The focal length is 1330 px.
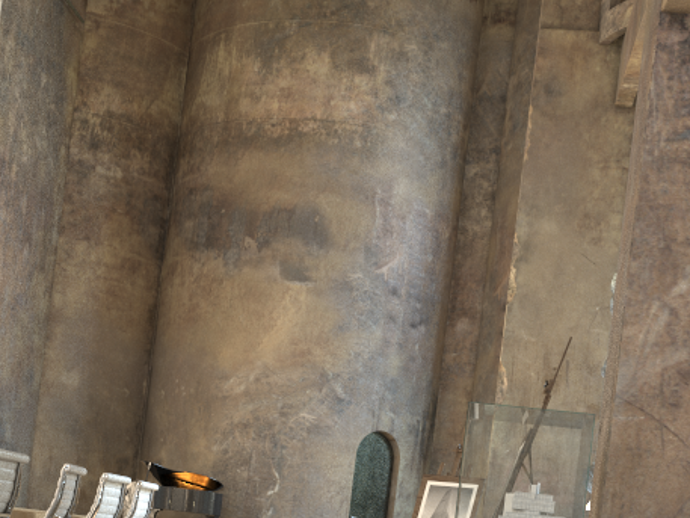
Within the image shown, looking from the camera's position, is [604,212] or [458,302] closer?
[604,212]

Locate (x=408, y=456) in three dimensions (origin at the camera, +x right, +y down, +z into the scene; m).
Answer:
(1.06, 3.22, 21.78)

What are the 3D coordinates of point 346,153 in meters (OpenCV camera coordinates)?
(0.00, -1.64, 21.86)

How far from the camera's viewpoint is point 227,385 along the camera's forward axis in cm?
2125

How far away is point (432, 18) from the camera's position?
74.9 ft

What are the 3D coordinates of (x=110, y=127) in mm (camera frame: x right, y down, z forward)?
(-3951, -2191, 22870)

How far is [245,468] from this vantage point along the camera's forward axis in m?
20.8

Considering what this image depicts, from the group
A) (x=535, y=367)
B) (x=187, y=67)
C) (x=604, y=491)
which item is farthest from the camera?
(x=187, y=67)

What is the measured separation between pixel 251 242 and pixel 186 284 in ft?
4.72

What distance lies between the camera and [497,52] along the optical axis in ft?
78.5

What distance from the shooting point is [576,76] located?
14.9 meters

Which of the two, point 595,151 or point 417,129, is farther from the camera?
point 417,129

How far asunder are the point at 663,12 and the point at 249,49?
15335 millimetres

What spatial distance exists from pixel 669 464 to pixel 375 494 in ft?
47.9

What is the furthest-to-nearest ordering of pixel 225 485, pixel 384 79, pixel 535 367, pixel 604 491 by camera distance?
pixel 384 79 → pixel 225 485 → pixel 535 367 → pixel 604 491

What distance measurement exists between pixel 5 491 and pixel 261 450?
15.3 m

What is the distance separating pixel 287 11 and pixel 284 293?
15.0 ft

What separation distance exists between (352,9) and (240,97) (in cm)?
223

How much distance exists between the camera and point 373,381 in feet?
70.3

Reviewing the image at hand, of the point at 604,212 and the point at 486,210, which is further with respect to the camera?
the point at 486,210

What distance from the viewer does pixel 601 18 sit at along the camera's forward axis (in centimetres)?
1500

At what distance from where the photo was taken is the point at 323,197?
21.7 meters

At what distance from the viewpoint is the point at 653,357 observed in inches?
288
